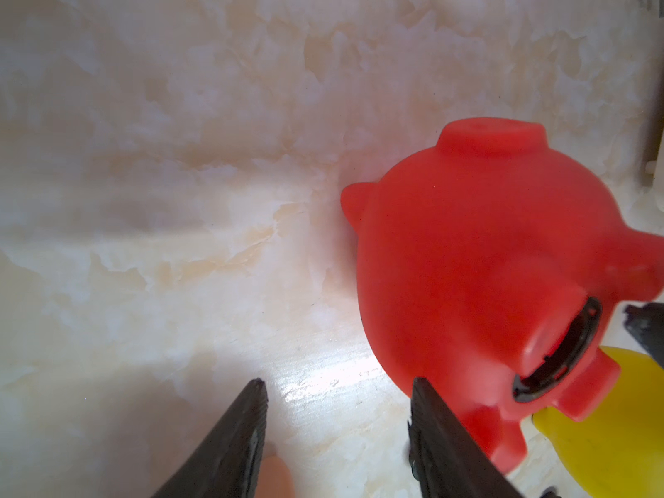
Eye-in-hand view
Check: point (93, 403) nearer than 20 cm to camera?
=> Yes
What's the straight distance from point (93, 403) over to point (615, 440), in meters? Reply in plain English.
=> The straight-line distance between point (93, 403) and point (615, 440) is 0.328 m.
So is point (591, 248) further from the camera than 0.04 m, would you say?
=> Yes
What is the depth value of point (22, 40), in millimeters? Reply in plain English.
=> The estimated depth of point (22, 40) from the camera is 103 mm.
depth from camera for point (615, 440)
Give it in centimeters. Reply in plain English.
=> The camera is separated from point (615, 440) by 20.2 cm.
